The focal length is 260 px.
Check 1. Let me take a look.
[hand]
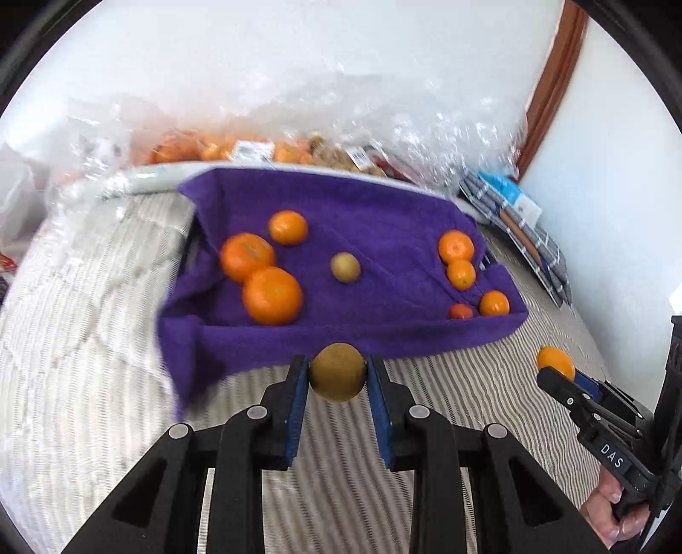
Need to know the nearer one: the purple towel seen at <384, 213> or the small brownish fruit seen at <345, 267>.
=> the small brownish fruit
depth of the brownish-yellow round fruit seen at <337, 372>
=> about 4.4 in
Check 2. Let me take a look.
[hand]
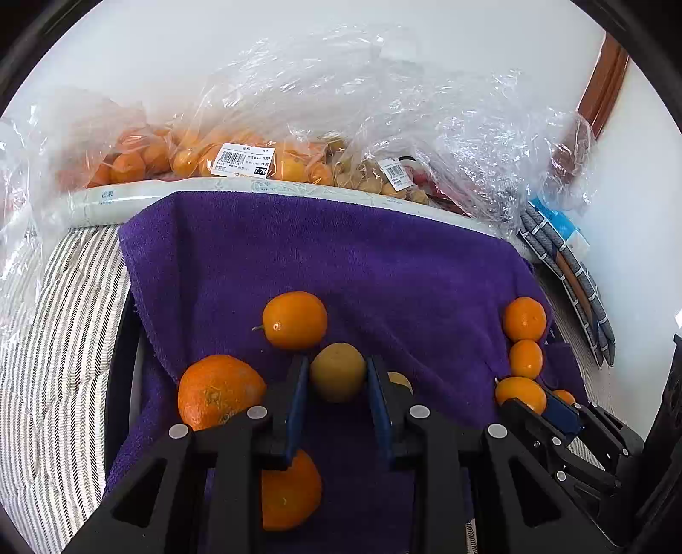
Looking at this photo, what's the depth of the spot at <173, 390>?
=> about 3.9 in
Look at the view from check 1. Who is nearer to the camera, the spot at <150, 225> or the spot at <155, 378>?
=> the spot at <155, 378>
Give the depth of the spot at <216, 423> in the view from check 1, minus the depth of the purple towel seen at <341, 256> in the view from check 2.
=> -2.1 in
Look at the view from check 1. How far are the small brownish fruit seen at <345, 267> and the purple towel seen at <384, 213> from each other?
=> about 5.4 in
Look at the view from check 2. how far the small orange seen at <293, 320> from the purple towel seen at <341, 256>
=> about 3.1 in
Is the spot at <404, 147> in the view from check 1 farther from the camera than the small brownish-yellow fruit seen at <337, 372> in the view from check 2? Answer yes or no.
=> yes
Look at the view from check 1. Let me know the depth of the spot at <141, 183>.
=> about 8.9 in
